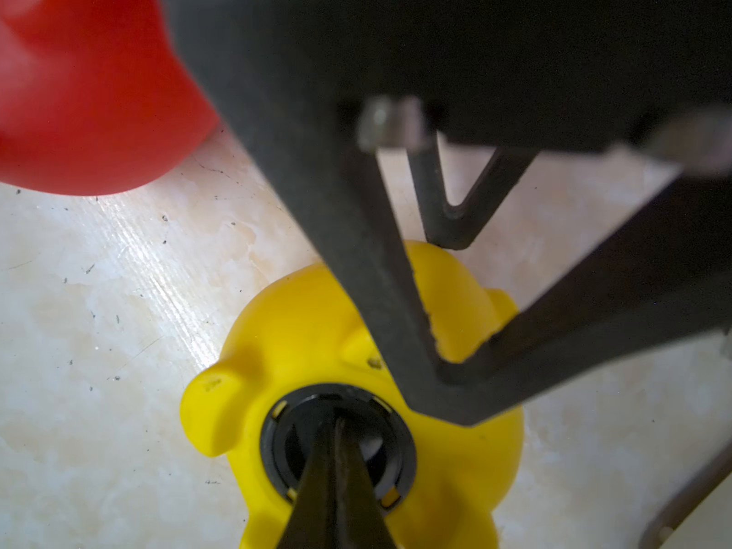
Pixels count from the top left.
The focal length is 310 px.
What's the 3D distance the surface at (19, 122) to the surface at (561, 437)? 29.8 cm.
If you measured from the camera, would the surface at (89, 100) or the surface at (61, 507) be closer? The surface at (89, 100).
Estimate the distance that separates the surface at (517, 424) and the surface at (89, 100). 15.5 cm.
Please identify which of the surface at (561, 437) and the surface at (19, 122) is nearest the camera. The surface at (19, 122).
Quick one: depth of the surface at (27, 191)? 14.2 cm.
The surface at (438, 188) — depth? 11.9 cm.
What's the distance from my viewpoint to the surface at (517, 424)? 10.6 cm.
